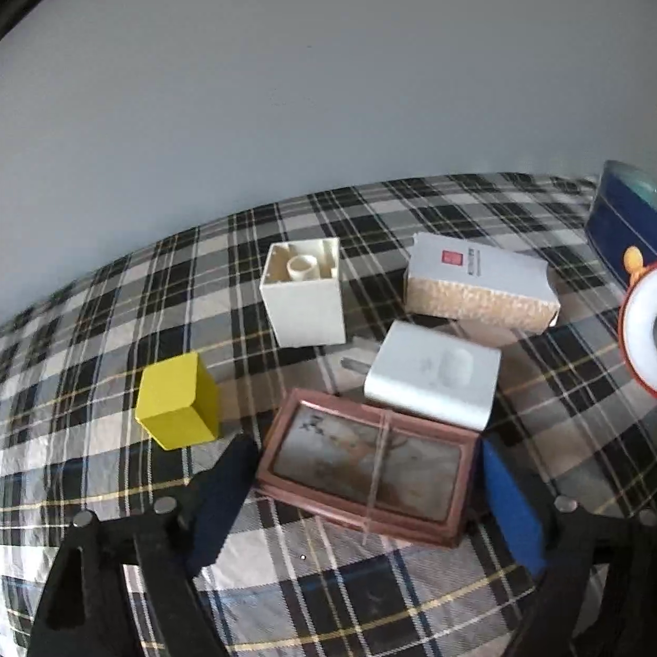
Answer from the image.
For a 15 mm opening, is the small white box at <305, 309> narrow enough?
Nope.
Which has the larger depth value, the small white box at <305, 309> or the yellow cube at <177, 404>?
The small white box.
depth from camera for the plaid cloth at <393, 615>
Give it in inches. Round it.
About 3 in.
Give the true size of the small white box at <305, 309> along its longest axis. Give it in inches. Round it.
About 2 in.
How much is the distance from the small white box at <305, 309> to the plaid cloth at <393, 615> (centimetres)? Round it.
About 12 cm.
